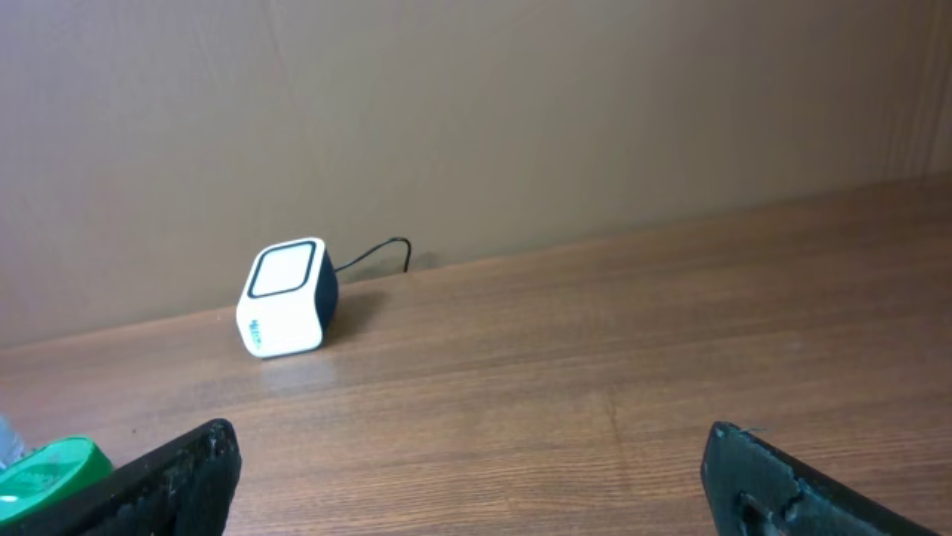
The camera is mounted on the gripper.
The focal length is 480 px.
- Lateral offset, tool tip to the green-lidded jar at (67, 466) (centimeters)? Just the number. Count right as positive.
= -24.6
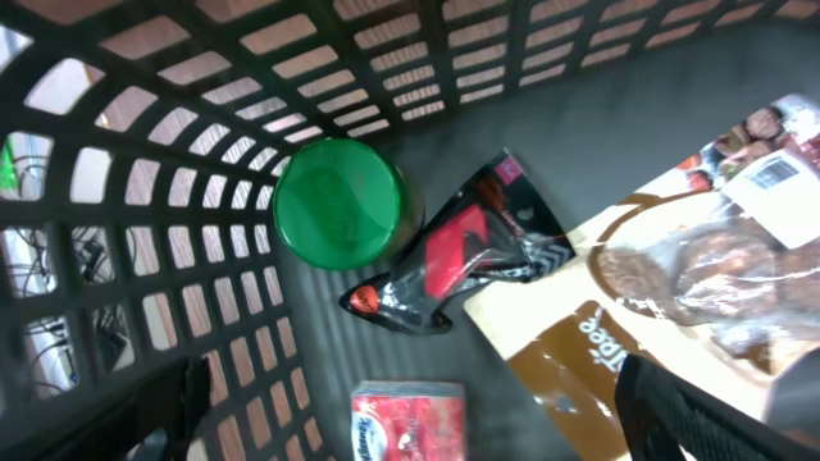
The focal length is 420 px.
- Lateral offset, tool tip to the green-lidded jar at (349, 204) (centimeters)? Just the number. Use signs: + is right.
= -3.0
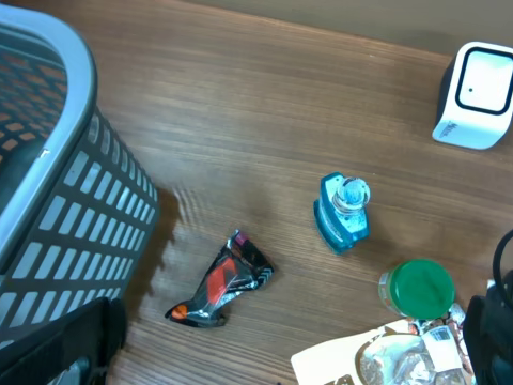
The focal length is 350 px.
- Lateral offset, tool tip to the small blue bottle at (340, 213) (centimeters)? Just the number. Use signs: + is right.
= 4.7
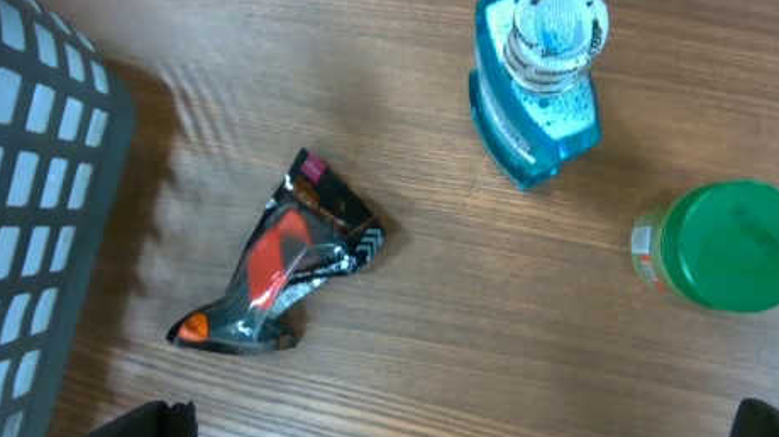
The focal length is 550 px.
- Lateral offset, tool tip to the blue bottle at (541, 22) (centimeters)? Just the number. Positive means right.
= 2.8
